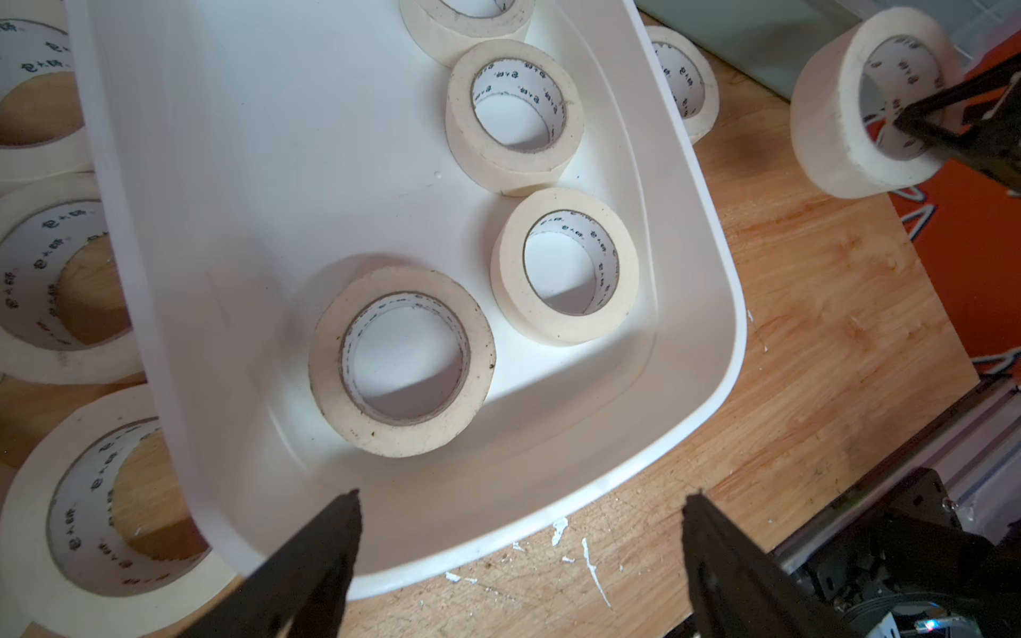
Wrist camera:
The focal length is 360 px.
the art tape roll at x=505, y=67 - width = 11.4 centimeters
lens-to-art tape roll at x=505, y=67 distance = 29.9 centimeters
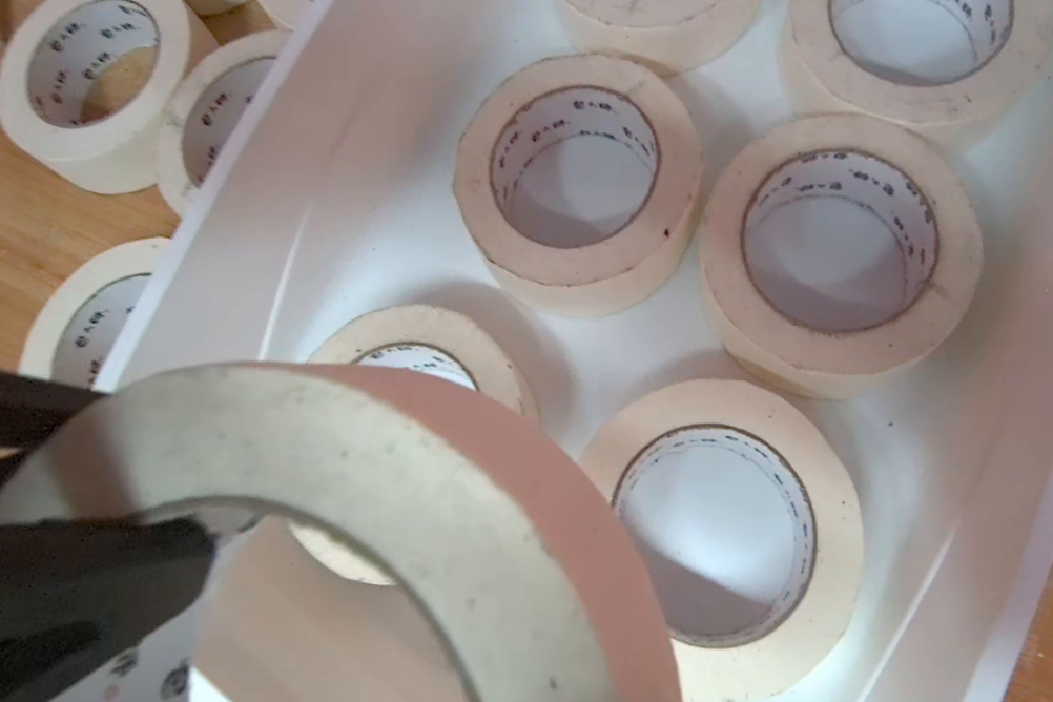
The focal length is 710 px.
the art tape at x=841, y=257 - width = 12.0 centimeters
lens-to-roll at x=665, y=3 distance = 34.8 centimeters
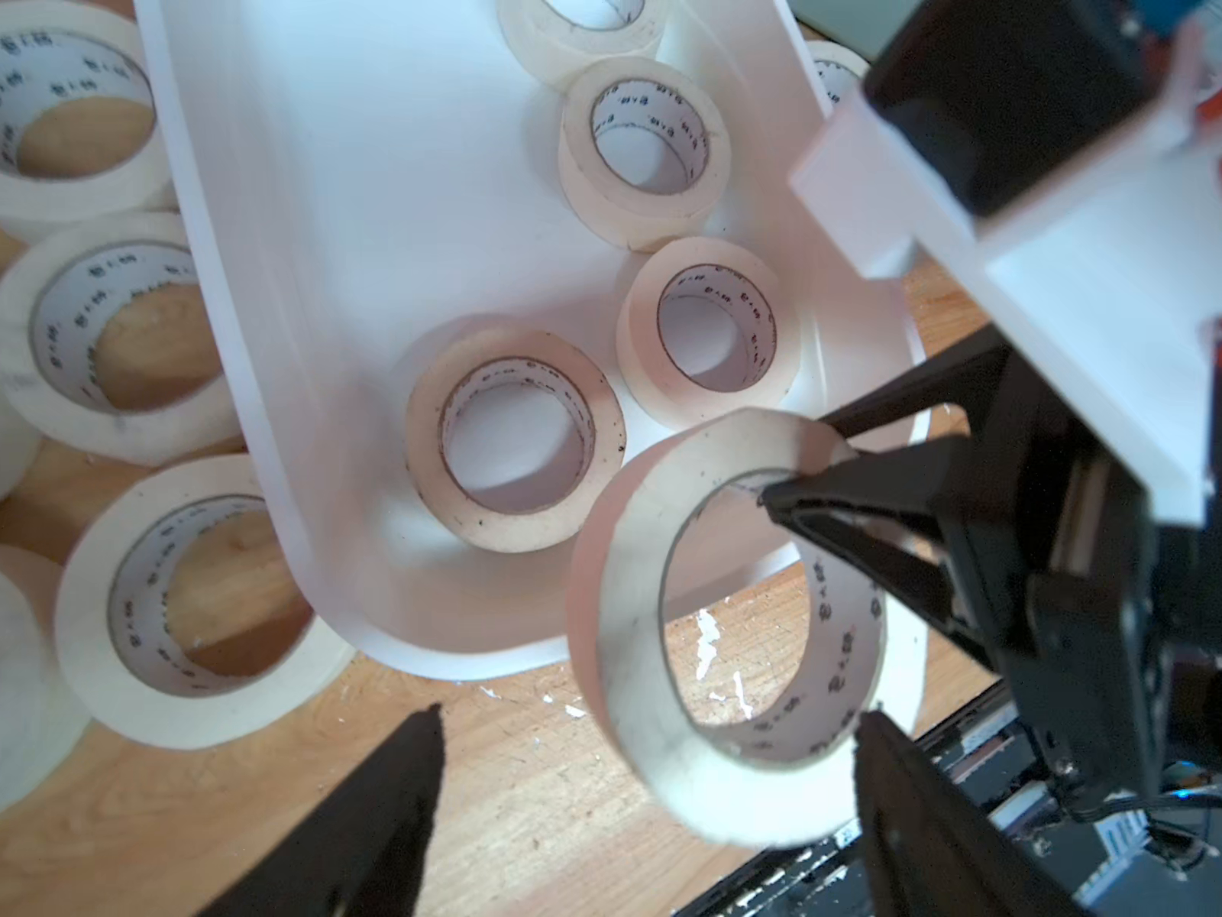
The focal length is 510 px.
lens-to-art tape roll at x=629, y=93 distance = 34.4 centimeters
